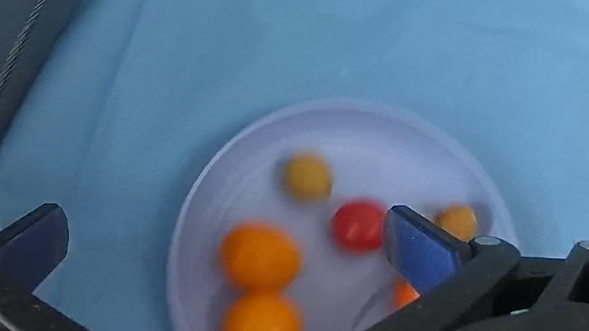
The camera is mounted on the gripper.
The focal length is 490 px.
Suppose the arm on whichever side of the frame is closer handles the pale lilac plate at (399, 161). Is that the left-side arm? no
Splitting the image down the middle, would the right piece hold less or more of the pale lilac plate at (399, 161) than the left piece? more
